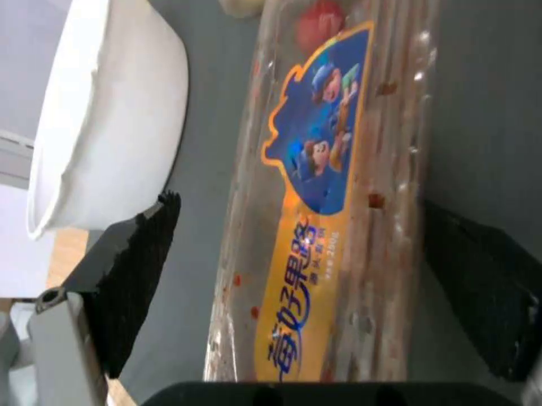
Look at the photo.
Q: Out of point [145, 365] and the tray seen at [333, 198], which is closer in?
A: the tray seen at [333, 198]
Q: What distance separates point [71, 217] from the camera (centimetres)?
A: 24.7 cm
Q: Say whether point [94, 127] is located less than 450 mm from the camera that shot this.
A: yep
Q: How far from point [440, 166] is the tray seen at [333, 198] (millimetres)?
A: 56 mm
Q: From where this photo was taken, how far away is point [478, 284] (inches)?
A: 3.3 in
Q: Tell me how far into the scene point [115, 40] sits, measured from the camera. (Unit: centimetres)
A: 21.8 cm
